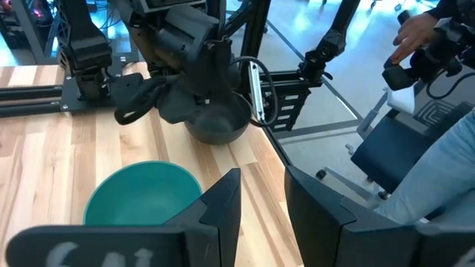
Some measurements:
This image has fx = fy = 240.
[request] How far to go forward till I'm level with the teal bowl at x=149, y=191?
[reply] The teal bowl at x=149, y=191 is 23.8 centimetres ahead.
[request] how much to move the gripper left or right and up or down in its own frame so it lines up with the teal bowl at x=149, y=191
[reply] It's 15.8 centimetres left and 16.3 centimetres down in the gripper's frame.
